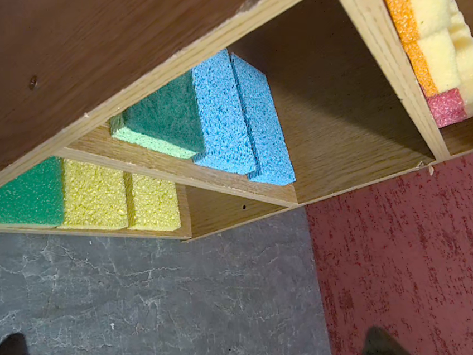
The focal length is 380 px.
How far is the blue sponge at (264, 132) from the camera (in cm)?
39.6
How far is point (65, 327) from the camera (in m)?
0.34
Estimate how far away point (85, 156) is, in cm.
20.6
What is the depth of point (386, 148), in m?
0.38
